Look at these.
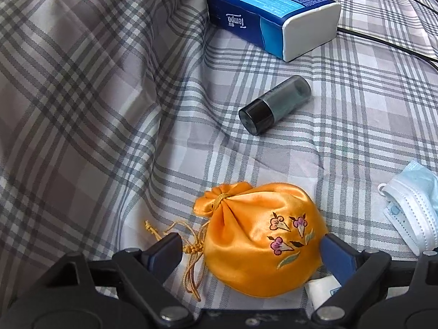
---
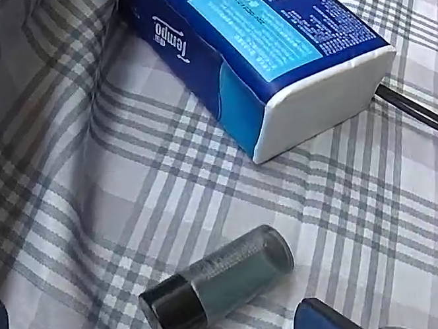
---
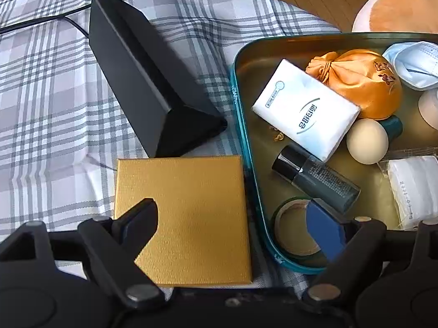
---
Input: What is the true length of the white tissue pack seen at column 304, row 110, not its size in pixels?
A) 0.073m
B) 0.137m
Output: A
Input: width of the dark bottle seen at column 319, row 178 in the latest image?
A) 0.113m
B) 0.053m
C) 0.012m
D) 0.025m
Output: D
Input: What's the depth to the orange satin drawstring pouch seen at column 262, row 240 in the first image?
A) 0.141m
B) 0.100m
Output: A
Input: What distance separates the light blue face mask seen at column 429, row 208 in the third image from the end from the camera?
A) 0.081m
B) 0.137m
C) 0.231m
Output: B
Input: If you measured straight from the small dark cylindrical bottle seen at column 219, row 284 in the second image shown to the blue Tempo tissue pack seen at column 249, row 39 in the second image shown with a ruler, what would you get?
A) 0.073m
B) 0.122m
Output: B
